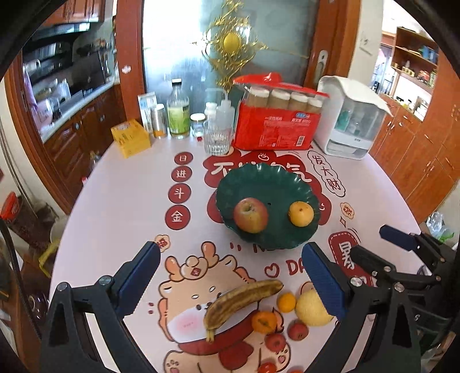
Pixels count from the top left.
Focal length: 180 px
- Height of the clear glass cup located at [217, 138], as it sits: 8 centimetres
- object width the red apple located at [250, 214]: 7 centimetres
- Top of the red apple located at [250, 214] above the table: 6 centimetres
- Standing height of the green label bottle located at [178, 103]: 18 centimetres
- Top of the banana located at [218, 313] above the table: 3 centimetres
